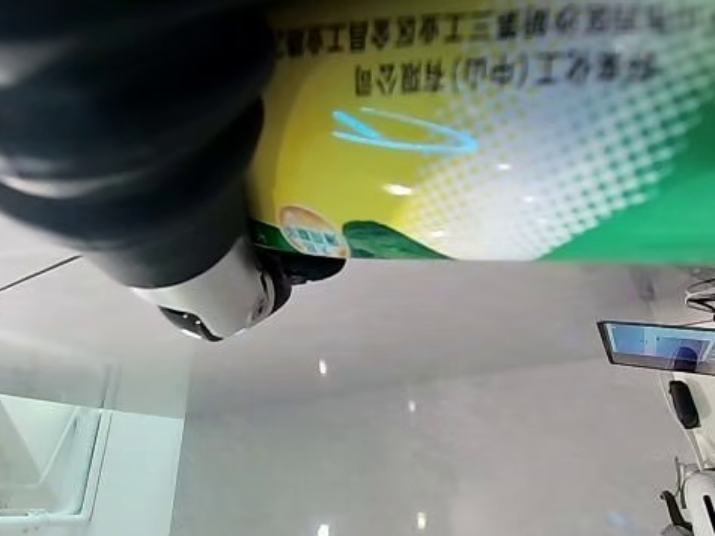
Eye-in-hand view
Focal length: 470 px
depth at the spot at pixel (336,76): 3 inches.
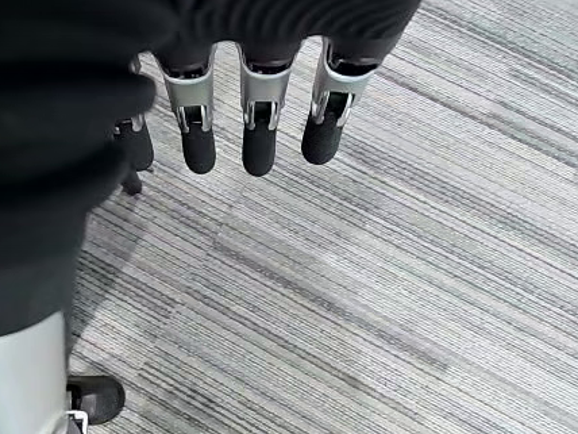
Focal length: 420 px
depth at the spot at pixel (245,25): 3 inches.
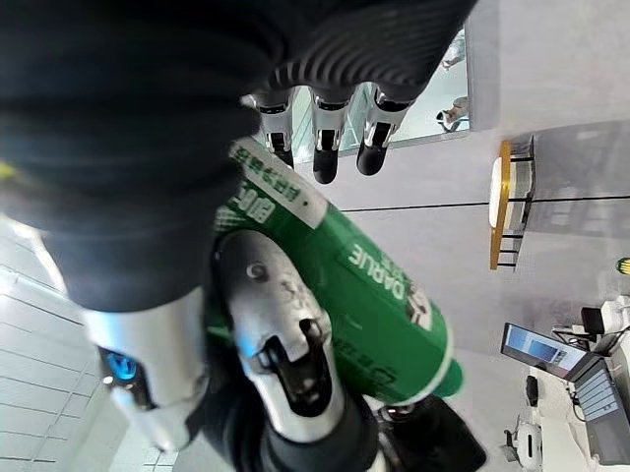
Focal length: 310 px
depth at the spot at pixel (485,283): 41 inches.
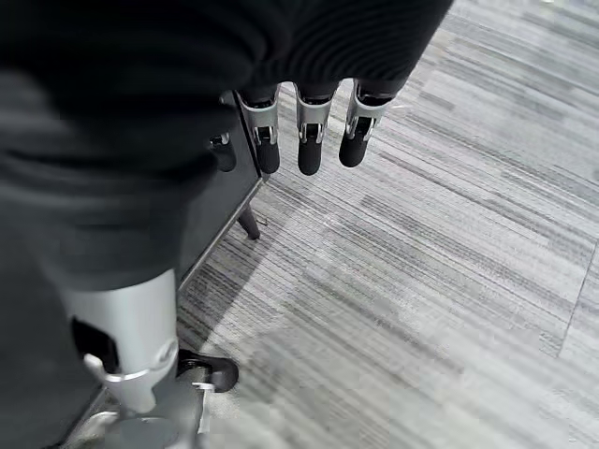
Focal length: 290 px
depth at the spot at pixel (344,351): 22 inches.
